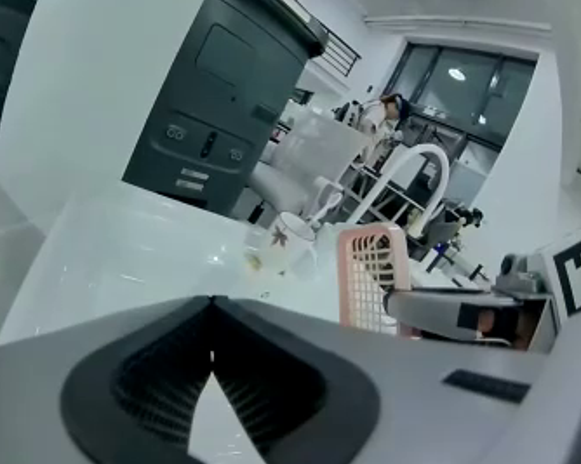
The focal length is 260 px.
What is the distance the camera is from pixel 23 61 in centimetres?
17.6

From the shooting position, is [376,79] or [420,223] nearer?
[420,223]

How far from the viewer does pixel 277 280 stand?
49.6cm

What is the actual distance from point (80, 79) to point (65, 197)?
20.0 centimetres

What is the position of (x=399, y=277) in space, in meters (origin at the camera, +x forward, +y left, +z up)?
(0.245, -0.097, -0.041)

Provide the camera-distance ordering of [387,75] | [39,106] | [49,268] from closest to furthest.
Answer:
[49,268], [39,106], [387,75]

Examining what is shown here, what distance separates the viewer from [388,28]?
5614mm

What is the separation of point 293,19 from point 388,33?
24.467ft

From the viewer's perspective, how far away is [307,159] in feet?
4.949

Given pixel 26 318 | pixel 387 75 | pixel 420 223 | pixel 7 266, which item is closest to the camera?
pixel 26 318

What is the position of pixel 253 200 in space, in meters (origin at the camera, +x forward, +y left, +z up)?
(1.513, 0.210, 0.178)

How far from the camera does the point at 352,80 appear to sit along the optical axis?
6.835 metres

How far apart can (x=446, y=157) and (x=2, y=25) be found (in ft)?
3.442

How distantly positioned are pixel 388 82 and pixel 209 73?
24.334ft

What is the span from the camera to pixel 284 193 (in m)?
1.251

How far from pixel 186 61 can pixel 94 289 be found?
22.55 inches

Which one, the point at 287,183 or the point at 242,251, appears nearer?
the point at 242,251

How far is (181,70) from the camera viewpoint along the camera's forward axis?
52.5 centimetres

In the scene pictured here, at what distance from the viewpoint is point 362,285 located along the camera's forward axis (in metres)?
0.266

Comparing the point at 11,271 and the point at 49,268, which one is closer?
the point at 49,268

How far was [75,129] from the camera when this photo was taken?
26.9 centimetres

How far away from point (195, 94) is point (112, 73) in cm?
36.9

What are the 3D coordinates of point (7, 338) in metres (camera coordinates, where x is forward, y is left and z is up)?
(0.118, 0.189, -0.093)
